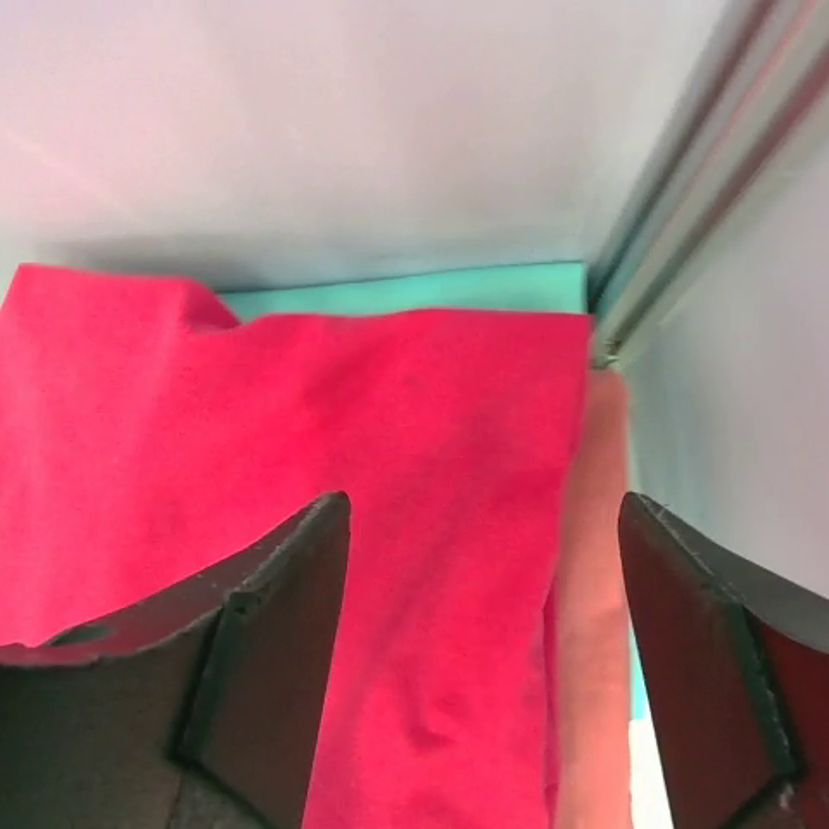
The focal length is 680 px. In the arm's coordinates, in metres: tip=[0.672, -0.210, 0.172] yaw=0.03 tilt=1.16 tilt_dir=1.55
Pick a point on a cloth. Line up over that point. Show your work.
Cloth: at (144, 430)
Going straight down, the gripper lands at: (459, 551)
Offset right in the picture ≈ -0.105 m
Offset up in the picture ≈ 0.037 m
Picture right, in the arm's axes = (cos(yaw), sin(yaw)) = (cos(0.03), sin(0.03)) = (1.000, 0.030)
Picture up, in the arm's axes = (-sin(yaw), cos(yaw)) = (-0.030, 1.000)
Move = offset right × picture right + offset up × picture up = -0.105 × (1.000, 0.030) + 0.037 × (-0.030, 1.000) = (-0.106, 0.034) m
Target = tip + move = (0.672, -0.210) + (-0.106, 0.034) = (0.566, -0.176) m
Distance to move = √((-0.106)² + 0.034²) = 0.111 m
Lined up before the move (within 0.02 m)? 0.111 ≥ 0.02, so no
